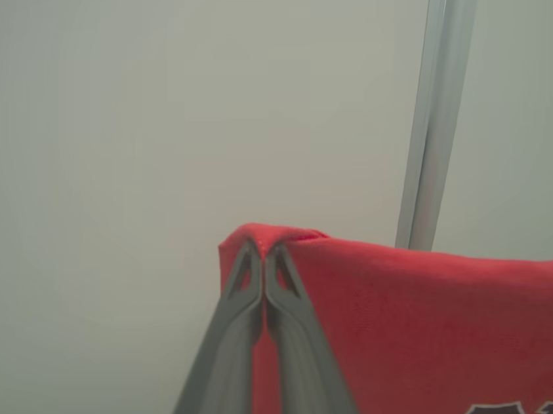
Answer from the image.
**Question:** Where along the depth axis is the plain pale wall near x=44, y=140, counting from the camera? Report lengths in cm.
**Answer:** 35

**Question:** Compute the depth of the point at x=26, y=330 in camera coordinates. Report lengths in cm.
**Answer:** 39

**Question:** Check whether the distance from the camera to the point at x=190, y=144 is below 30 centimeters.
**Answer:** Nope

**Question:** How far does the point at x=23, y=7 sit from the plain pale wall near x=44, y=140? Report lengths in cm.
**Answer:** 13

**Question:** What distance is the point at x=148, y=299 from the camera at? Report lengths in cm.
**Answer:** 43

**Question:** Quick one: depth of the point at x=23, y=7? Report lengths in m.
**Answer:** 0.32

